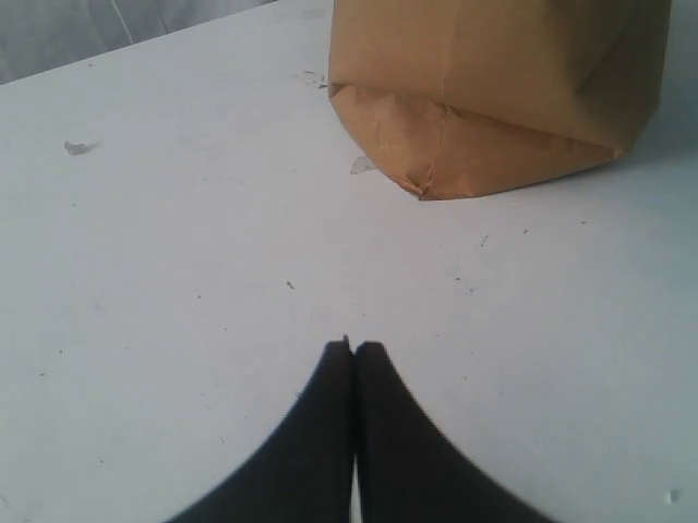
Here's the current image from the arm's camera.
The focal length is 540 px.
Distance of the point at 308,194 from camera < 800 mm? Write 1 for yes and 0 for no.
1
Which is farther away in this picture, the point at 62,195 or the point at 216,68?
The point at 216,68
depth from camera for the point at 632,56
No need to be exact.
276 mm
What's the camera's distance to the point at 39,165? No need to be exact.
458 mm
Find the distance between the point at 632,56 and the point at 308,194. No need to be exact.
213 mm
